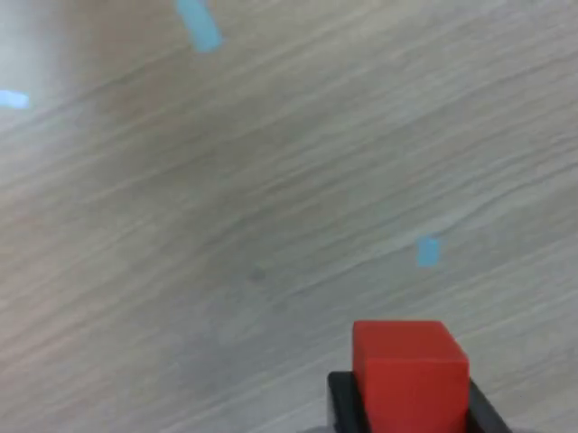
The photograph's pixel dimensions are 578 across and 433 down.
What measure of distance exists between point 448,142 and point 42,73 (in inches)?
7.39

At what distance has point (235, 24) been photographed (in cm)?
24.6

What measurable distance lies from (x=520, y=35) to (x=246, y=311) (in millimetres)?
185

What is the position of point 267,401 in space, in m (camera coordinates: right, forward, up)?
(-0.011, 0.289, -0.096)

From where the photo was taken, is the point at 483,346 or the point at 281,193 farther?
the point at 483,346

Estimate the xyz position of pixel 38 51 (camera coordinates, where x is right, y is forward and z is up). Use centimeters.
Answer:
(-10.8, 24.1, 7.2)

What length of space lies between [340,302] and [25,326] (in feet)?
0.50

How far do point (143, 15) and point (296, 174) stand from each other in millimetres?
97

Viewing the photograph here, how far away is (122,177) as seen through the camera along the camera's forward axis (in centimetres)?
25.6

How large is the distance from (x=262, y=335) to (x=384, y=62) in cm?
14.6

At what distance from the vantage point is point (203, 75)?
0.819 feet

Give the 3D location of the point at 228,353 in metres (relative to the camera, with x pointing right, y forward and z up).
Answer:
(-0.031, 0.281, -0.069)

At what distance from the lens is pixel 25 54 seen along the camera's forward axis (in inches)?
9.48

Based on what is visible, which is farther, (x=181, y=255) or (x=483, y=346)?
(x=483, y=346)

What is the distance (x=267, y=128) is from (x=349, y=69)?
1.83 inches

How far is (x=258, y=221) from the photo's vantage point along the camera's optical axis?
267 millimetres

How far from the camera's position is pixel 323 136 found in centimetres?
26.1

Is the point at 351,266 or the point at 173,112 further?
the point at 351,266

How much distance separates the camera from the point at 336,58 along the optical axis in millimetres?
253

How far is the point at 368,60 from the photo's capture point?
0.26 m

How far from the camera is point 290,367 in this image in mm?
286
